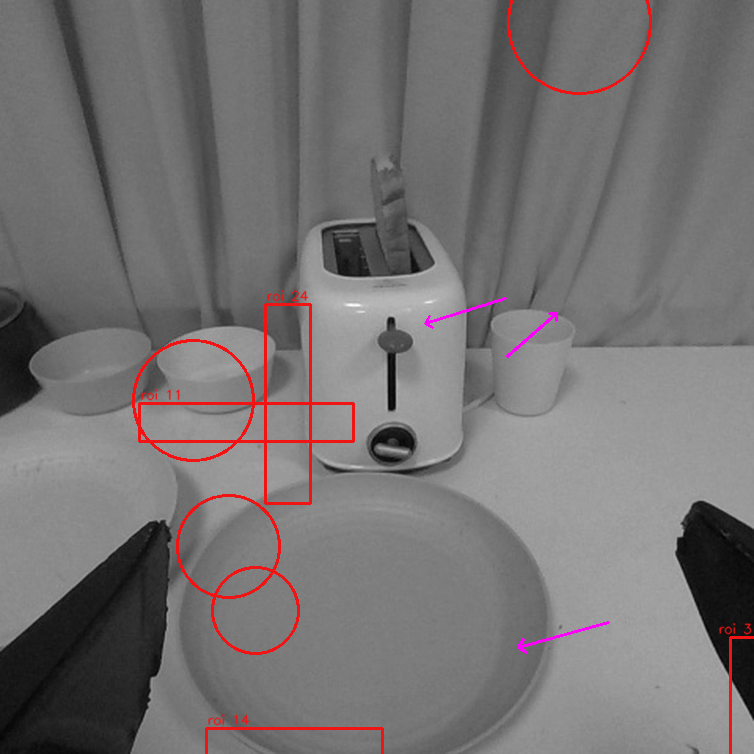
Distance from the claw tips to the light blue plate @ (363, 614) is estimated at 32.2 cm.
